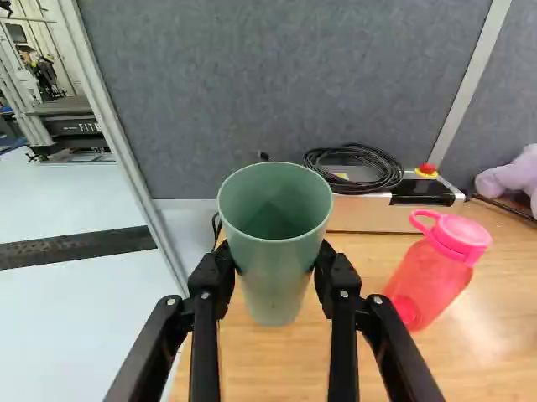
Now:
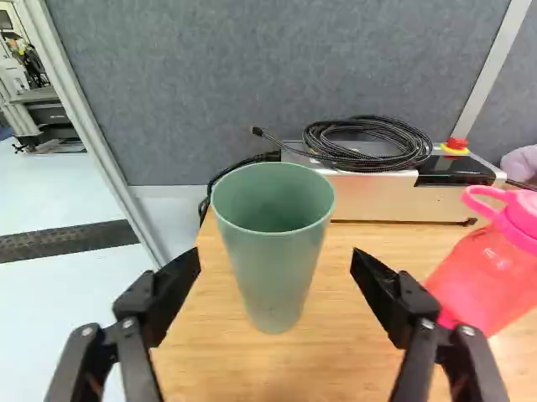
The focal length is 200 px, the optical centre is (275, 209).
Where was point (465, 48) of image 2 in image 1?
[436, 90]
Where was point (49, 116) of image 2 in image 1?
[62, 128]
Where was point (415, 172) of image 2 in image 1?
[389, 194]
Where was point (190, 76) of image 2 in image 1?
[210, 113]
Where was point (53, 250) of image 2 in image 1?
[67, 256]
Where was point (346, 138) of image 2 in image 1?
[337, 162]
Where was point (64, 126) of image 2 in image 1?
[77, 137]
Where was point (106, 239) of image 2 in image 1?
[118, 245]
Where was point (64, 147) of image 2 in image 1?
[75, 157]
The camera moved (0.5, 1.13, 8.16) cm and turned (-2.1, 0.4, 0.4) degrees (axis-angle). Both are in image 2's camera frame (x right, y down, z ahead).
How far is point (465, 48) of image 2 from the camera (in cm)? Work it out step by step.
In image 1: (436, 90)
Lens distortion: too large to triangulate
Estimated depth ≈ 36.3 cm
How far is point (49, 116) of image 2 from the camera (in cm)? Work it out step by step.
In image 1: (62, 128)
Lens distortion: too large to triangulate
Estimated depth ≈ 202.8 cm
